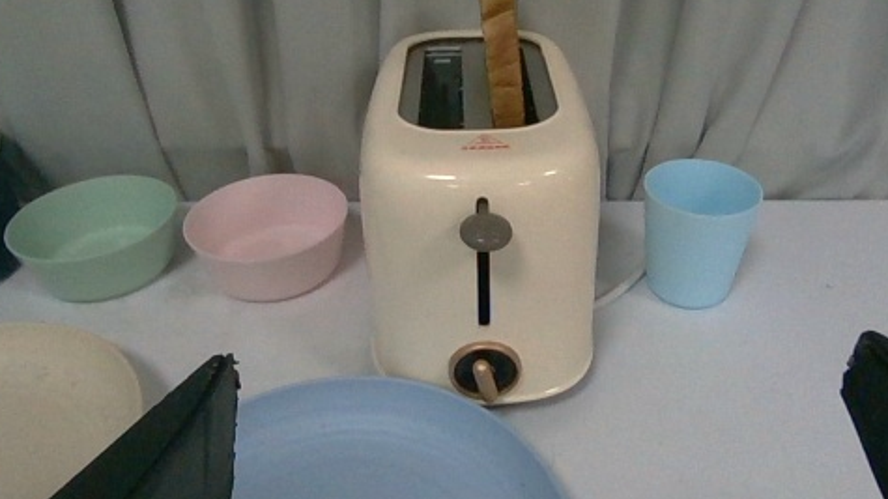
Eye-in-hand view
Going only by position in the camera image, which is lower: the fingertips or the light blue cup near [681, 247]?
The fingertips.

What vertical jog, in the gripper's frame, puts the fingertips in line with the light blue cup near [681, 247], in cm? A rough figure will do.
Down 20 centimetres.

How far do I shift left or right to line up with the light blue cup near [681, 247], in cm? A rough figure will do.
Right 14 centimetres.

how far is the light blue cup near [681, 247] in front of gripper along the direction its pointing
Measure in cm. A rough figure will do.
~32 centimetres.

